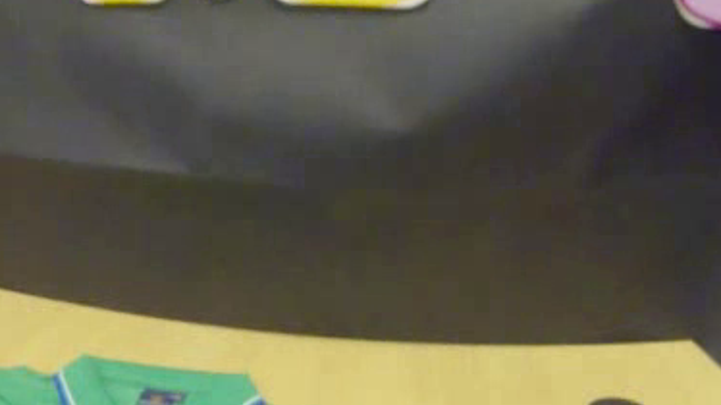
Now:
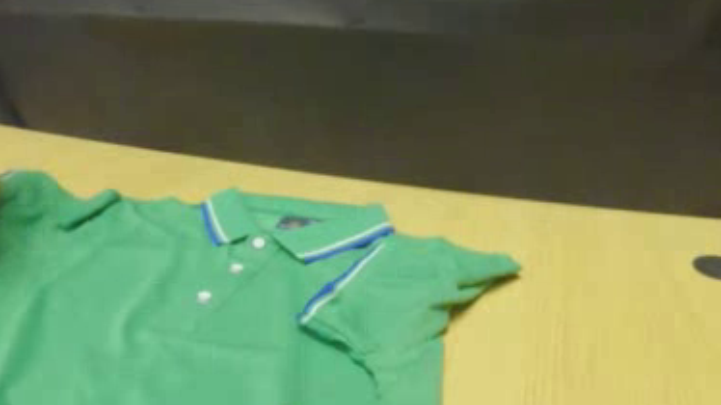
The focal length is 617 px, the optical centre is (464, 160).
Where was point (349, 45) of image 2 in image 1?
[193, 188]
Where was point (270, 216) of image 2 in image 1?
[129, 391]
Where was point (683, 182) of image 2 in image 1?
[565, 317]
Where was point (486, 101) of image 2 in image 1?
[348, 248]
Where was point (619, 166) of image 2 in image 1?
[496, 308]
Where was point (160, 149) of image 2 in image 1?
[6, 289]
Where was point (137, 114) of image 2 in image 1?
out of view
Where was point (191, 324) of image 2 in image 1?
out of view
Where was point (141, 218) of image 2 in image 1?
out of view
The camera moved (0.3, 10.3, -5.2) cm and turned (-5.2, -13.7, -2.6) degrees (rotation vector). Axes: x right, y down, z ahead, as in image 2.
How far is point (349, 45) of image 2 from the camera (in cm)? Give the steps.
In image 1: (193, 188)
Lens distortion: too large to triangulate
Depth ≈ 60.2 cm
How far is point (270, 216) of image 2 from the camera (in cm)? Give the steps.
In image 1: (129, 391)
Lens distortion: too large to triangulate
Depth ≈ 51.4 cm
